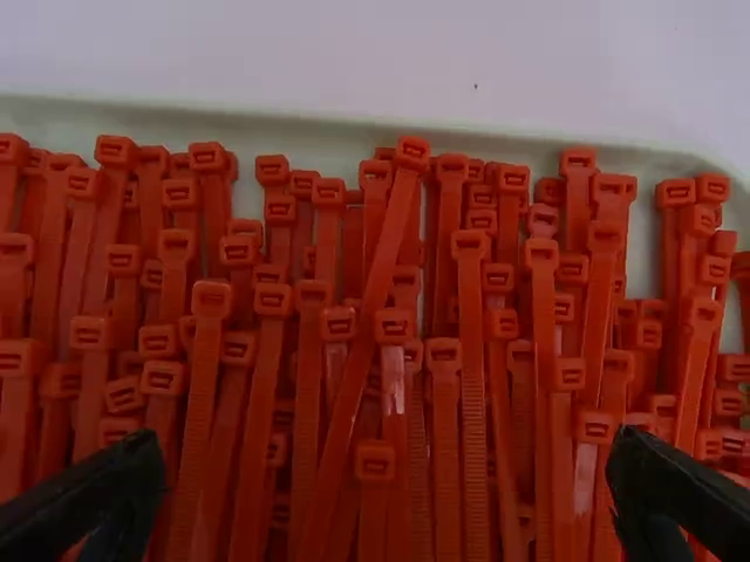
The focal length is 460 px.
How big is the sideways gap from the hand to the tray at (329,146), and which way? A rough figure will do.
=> 17 mm left
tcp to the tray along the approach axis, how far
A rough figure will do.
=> about 72 mm
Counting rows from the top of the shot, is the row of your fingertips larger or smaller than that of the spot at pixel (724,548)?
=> smaller
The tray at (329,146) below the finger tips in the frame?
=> no
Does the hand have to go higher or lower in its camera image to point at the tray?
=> up
